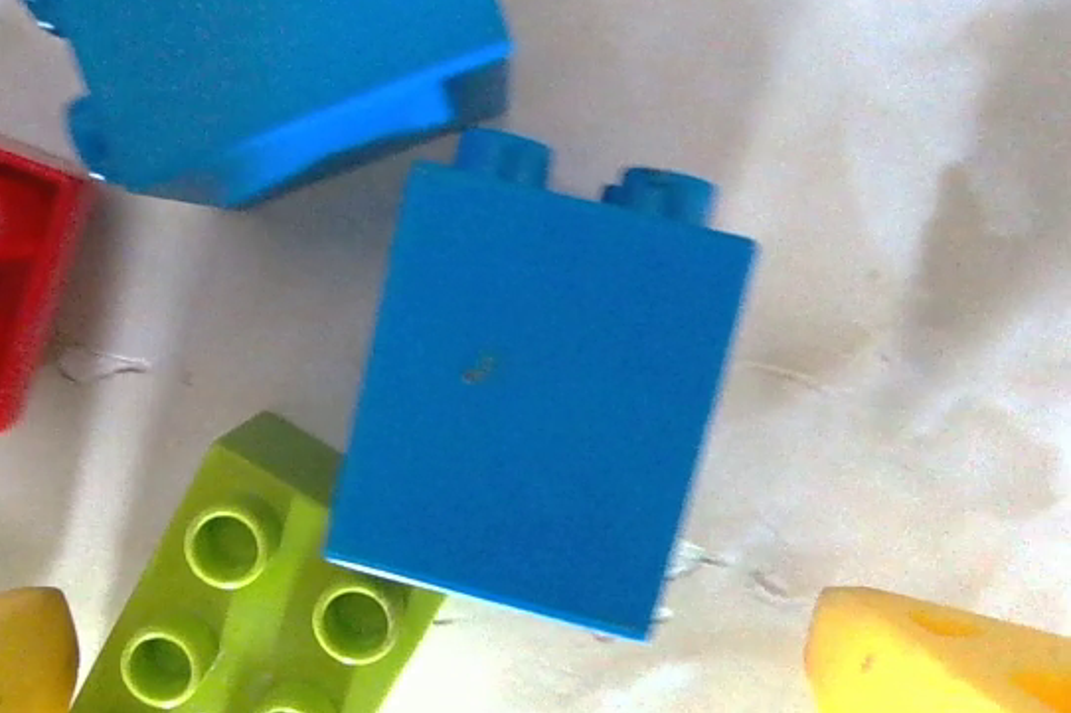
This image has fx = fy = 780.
**Question:** Would moving the gripper rightward in the image take it from the blue lego @ 550,346 toward the lime green lego @ 247,666?
**Answer:** no

**Question:** Does moving the blue lego @ 550,346 a short way to the right in the image take it farther from the lime green lego @ 247,666?
**Answer:** yes

